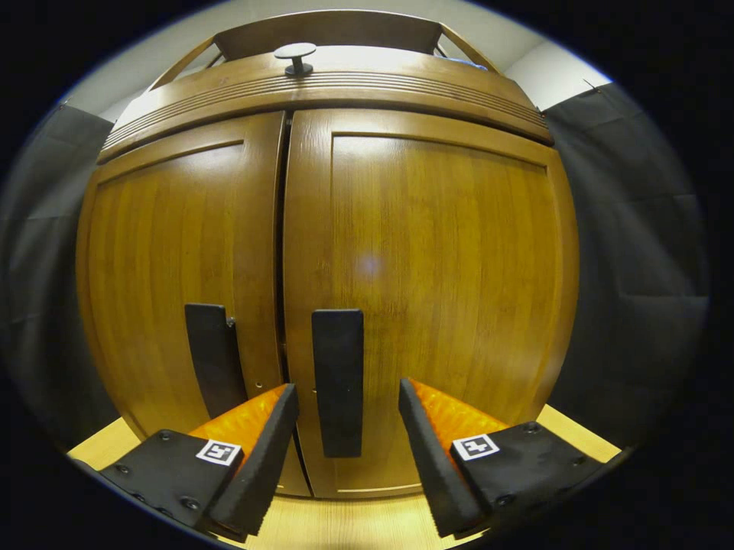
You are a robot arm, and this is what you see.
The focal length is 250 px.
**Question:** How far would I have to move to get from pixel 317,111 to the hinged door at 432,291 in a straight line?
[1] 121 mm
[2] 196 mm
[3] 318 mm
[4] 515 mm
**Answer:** [2] 196 mm

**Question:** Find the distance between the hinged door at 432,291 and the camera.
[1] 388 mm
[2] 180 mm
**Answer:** [2] 180 mm

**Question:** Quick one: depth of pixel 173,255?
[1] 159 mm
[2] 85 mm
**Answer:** [1] 159 mm

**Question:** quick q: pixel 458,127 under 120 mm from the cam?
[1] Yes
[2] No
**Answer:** [2] No

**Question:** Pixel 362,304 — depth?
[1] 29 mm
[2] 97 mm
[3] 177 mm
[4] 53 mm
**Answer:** [3] 177 mm

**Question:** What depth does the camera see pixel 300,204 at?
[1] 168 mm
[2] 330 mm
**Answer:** [1] 168 mm

